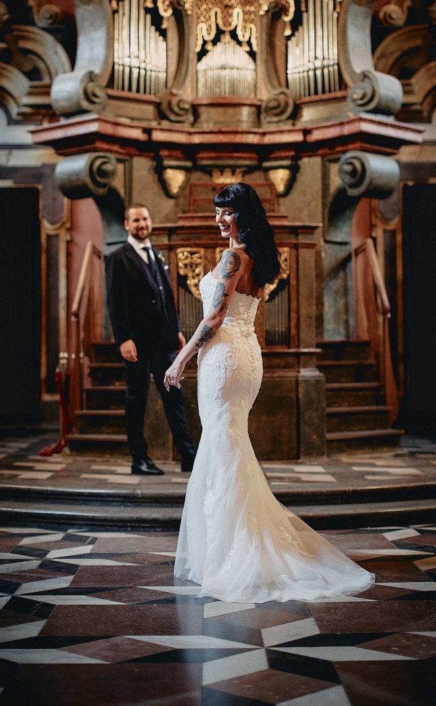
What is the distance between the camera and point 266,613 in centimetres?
332

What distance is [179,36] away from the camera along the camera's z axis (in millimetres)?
8298

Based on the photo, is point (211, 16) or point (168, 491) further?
point (211, 16)

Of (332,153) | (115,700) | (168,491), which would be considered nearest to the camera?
(115,700)

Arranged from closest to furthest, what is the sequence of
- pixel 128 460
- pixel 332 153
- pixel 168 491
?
pixel 168 491 → pixel 128 460 → pixel 332 153

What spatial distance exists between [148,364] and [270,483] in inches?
42.0

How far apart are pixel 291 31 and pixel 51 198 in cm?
270

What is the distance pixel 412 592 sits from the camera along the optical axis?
11.9 ft

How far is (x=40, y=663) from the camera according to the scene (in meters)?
2.82

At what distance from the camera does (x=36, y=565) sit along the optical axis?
13.5ft

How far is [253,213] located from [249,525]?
1.17 metres

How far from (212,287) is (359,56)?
4.67 meters

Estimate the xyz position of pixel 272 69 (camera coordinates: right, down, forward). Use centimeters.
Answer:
(46, -242, 835)

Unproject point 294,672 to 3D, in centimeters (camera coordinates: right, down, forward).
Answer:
(21, 86, 271)

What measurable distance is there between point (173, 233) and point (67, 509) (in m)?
2.11

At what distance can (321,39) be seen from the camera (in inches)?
316

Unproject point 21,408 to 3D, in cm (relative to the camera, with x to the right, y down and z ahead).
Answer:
(-182, 52, 924)

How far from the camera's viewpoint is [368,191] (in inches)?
302

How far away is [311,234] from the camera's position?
260 inches

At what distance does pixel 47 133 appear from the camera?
7672mm

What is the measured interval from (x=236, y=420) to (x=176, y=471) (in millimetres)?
2165

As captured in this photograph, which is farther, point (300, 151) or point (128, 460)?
point (300, 151)

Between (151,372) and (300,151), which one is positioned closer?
(151,372)
